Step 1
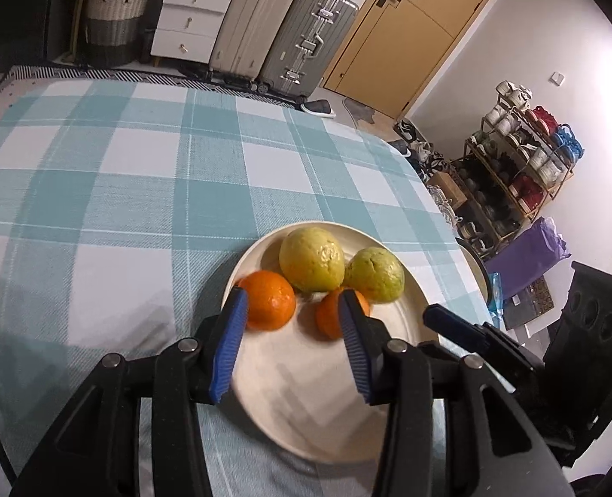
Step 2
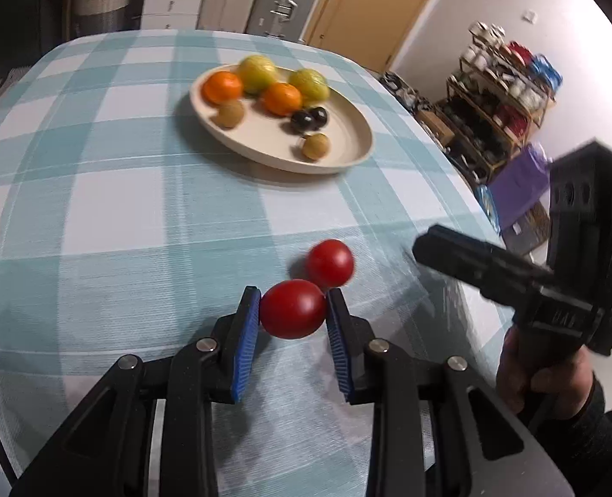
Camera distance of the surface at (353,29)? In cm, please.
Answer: The camera's distance to the surface at (353,29) comes out to 191.2 centimeters.
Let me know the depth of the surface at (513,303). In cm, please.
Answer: The depth of the surface at (513,303) is 9.4 centimeters.
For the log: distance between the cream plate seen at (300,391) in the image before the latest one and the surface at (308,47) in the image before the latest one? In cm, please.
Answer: As the crow flies, the cream plate seen at (300,391) in the image before the latest one to the surface at (308,47) in the image before the latest one is 179.9 centimeters.
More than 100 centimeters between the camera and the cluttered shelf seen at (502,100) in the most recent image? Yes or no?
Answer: Yes.
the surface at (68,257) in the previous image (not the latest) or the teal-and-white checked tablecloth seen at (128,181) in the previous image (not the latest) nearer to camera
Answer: For the surface at (68,257) in the previous image (not the latest) versus the teal-and-white checked tablecloth seen at (128,181) in the previous image (not the latest), closer to the camera is the surface at (68,257) in the previous image (not the latest).
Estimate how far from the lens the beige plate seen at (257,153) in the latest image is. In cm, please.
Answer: The range from the camera to the beige plate seen at (257,153) in the latest image is 21.4 centimeters.
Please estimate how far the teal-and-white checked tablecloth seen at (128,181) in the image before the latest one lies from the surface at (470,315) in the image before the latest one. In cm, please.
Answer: The direct distance between the teal-and-white checked tablecloth seen at (128,181) in the image before the latest one and the surface at (470,315) in the image before the latest one works out to 50.5 centimeters.
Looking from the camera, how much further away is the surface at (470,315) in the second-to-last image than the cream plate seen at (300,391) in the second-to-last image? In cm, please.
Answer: The depth of the surface at (470,315) in the second-to-last image minus the depth of the cream plate seen at (300,391) in the second-to-last image comes out to 17.4 centimeters.
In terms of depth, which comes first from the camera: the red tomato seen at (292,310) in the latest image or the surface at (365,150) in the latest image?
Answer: Weighing the red tomato seen at (292,310) in the latest image against the surface at (365,150) in the latest image for camera distance, the nearer is the red tomato seen at (292,310) in the latest image.
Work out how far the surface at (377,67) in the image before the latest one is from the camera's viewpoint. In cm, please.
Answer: The surface at (377,67) in the image before the latest one has a depth from the camera of 202.7 centimeters.
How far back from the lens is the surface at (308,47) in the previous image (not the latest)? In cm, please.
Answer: The surface at (308,47) in the previous image (not the latest) lies at roughly 132.6 centimeters from the camera.
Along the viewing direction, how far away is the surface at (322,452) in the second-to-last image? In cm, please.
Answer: The surface at (322,452) in the second-to-last image lies at roughly 15.7 centimeters from the camera.
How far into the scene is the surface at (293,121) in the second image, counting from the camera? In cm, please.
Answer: The depth of the surface at (293,121) in the second image is 27.9 centimeters.
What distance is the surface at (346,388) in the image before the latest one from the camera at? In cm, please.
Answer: Looking through the camera, the surface at (346,388) in the image before the latest one is about 20.8 centimeters away.
